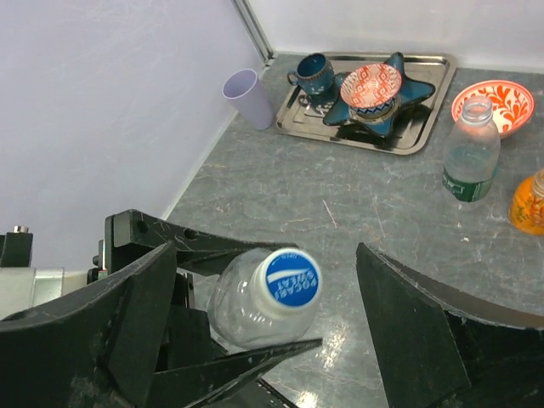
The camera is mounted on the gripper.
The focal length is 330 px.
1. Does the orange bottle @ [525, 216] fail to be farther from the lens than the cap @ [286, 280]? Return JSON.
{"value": "no"}
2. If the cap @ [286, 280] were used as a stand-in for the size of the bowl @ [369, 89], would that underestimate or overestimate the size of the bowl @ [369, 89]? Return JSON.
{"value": "underestimate"}
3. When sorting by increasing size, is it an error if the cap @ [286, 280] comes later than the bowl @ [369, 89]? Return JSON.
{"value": "yes"}
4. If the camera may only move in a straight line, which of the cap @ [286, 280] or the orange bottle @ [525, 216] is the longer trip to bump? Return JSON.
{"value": "the orange bottle"}
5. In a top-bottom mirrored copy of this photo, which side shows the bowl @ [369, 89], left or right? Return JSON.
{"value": "right"}
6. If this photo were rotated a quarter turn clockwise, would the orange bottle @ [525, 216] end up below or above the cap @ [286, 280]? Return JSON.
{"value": "below"}
